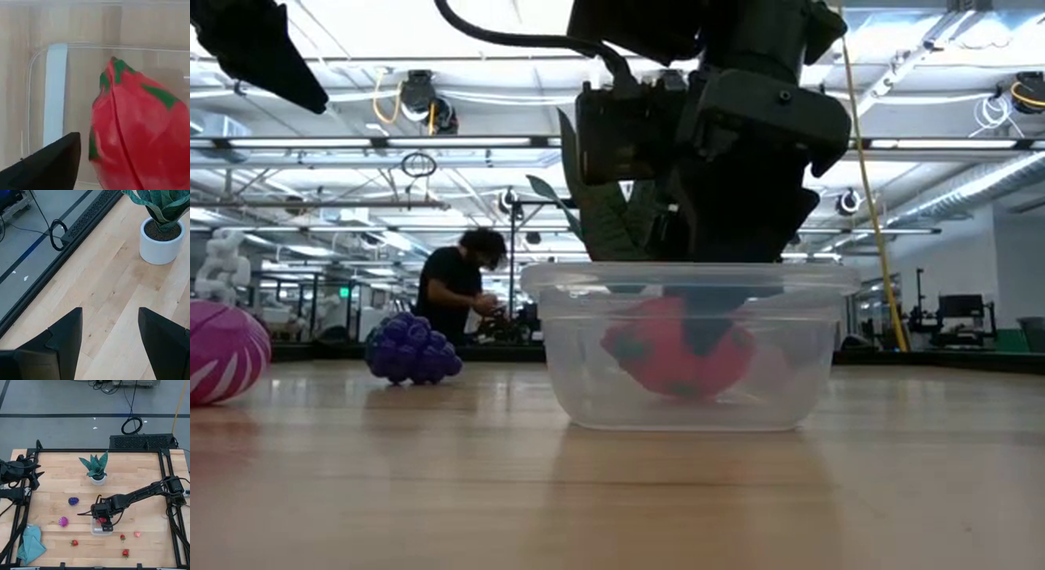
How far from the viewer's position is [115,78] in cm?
9.6

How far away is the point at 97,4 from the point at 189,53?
0.059m

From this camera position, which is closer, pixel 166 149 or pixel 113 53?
pixel 166 149

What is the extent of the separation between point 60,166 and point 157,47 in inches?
3.19

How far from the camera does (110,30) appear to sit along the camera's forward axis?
0.429 ft

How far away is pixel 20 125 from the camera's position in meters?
0.148

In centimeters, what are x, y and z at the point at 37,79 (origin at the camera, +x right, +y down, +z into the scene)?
(-3.3, -0.9, 14.3)

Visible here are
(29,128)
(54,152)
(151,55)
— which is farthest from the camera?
(29,128)

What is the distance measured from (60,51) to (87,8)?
0.029 meters

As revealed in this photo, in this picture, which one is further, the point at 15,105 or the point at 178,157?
the point at 15,105

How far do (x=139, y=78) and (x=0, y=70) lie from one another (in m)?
0.093

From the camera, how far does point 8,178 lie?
6.6 cm

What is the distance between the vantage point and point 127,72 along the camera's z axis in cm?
9.7

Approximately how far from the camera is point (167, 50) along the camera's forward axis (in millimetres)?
123

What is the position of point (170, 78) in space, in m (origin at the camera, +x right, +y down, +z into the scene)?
(0.042, -0.009, 0.123)

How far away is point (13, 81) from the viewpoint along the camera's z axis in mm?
147

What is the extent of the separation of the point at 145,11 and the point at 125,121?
0.070 m

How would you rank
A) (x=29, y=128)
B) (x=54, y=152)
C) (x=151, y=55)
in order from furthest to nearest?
(x=29, y=128) > (x=151, y=55) > (x=54, y=152)

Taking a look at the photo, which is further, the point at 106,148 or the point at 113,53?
the point at 113,53

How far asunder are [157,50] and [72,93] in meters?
0.055

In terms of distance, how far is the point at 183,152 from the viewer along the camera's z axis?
0.087 metres

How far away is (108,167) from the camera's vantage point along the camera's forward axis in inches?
3.59

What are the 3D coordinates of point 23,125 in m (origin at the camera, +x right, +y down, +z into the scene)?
(-0.043, 0.019, 0.147)
